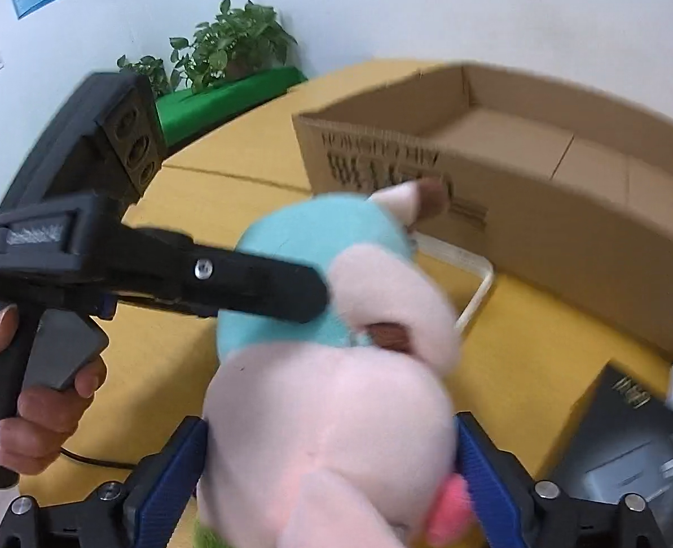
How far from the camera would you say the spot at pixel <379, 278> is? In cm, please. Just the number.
11.8
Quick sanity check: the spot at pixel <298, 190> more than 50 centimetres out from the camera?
Nope.
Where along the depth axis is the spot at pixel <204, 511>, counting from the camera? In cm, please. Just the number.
9.1
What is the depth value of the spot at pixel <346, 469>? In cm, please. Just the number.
8.3
